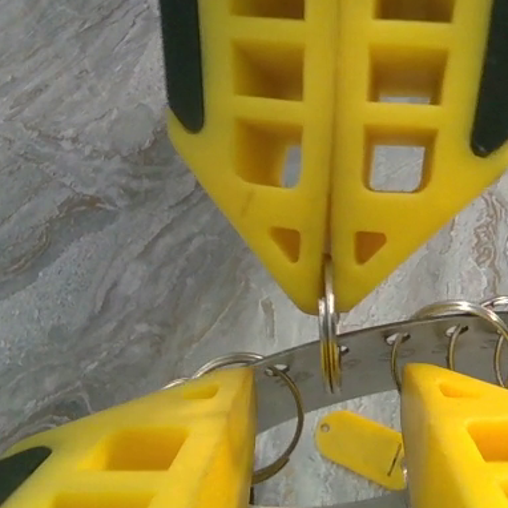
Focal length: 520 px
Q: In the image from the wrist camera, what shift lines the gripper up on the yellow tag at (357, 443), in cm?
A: It needs 1.5 cm to the right and 12.0 cm down.
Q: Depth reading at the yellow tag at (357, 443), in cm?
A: The yellow tag at (357, 443) sits about 22.4 cm away.
